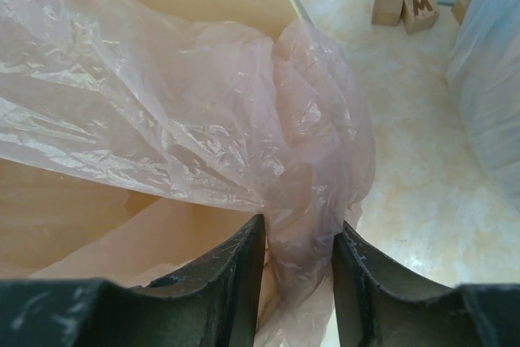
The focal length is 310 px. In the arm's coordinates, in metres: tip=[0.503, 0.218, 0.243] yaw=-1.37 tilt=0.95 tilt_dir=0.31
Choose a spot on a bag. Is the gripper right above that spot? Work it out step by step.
Bag: pixel (309, 181)
Spot straight below the gripper: (296, 218)
Offset right in the image ≈ 0.008 m
Offset up in the image ≈ 0.016 m
Image right, in the arm's axes = (cos(yaw), sin(yaw)) = (cos(-1.37), sin(-1.37)) = (0.199, -0.980)
Image up, in the arm's axes = (-sin(yaw), cos(yaw)) = (0.980, 0.199)
Move = offset right · image right + offset up · image up = 0.008 · (0.199, -0.980) + 0.016 · (0.980, 0.199) = (0.017, -0.005) m
Goal = tip + move = (0.503, 0.218) + (0.017, -0.005) = (0.520, 0.213) m
Length of the move = √(0.017² + (-0.005)²) = 0.018 m
Lined up (within 0.02 m)? 0.018 < 0.02, so yes
